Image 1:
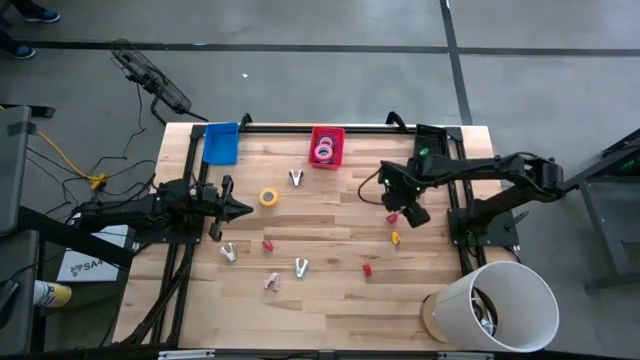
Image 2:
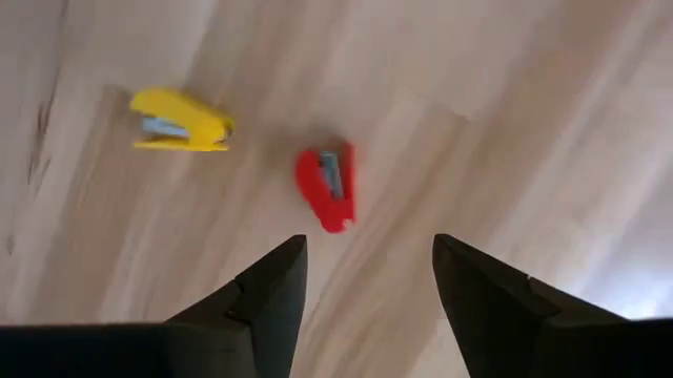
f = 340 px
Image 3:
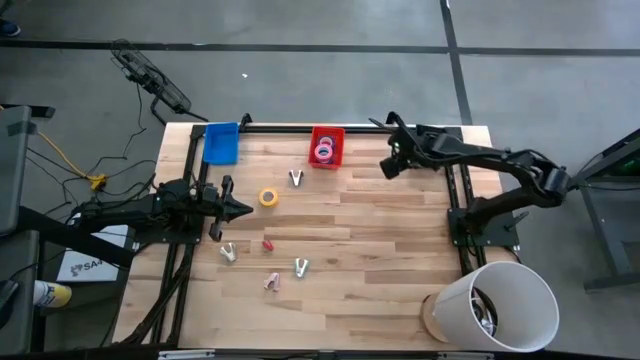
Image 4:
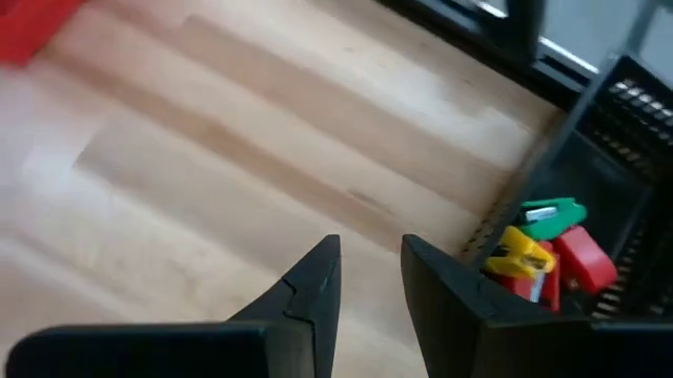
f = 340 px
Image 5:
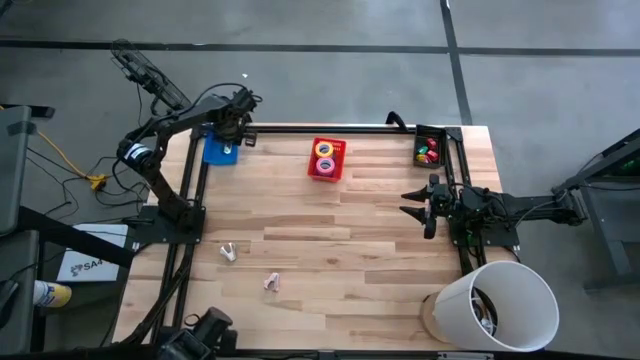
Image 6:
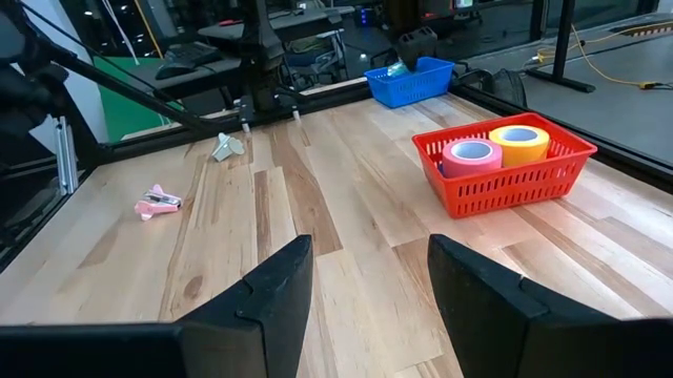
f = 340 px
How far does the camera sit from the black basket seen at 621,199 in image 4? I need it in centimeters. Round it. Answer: 23 centimetres
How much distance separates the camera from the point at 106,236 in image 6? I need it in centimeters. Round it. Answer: 45 centimetres
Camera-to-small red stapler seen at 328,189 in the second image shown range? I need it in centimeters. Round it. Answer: 15 centimetres
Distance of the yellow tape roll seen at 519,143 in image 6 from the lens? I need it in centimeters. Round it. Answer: 35 centimetres
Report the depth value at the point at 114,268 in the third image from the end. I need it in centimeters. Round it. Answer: 18 centimetres
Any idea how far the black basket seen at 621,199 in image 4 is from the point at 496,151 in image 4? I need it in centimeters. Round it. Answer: 9 centimetres
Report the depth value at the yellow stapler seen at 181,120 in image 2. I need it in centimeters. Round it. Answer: 14 centimetres
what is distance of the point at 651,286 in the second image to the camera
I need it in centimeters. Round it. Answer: 17 centimetres
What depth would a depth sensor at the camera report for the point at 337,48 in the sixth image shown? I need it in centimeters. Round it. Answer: 335 centimetres
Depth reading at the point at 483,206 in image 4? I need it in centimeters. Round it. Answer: 21 centimetres
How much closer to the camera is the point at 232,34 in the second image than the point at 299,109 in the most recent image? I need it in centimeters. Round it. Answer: 59 centimetres
